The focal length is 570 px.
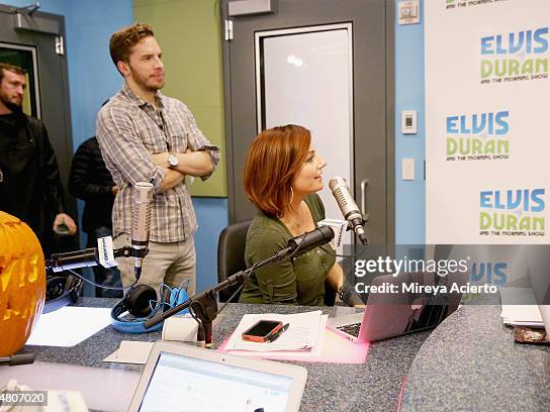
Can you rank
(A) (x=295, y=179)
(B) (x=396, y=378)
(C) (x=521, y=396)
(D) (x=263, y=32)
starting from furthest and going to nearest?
(D) (x=263, y=32), (A) (x=295, y=179), (B) (x=396, y=378), (C) (x=521, y=396)

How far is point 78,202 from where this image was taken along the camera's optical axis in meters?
3.69

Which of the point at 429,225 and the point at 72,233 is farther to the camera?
the point at 72,233

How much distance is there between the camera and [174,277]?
106 inches

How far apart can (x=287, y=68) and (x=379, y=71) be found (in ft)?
1.80

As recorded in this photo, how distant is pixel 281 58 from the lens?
325 centimetres

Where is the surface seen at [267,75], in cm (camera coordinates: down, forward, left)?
(-76, 329, 4)

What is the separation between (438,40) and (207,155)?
49.5 inches

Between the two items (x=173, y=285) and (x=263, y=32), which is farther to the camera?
(x=263, y=32)

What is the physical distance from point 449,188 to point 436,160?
6.2 inches

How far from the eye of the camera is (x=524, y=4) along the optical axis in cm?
265

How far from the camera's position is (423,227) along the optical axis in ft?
9.85

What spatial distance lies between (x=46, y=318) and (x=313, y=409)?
3.20 ft

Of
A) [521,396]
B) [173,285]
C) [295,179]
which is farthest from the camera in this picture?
[173,285]

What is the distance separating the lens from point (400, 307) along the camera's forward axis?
1.35 m

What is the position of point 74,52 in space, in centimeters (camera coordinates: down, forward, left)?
(-98, 365, 128)

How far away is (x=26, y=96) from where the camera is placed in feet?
11.1

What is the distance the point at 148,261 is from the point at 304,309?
110 cm

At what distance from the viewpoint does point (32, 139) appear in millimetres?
3174

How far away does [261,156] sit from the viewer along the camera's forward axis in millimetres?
2074

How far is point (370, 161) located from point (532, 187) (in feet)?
2.70

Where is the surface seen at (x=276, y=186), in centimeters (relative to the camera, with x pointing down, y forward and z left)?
(-7, 206, -1)
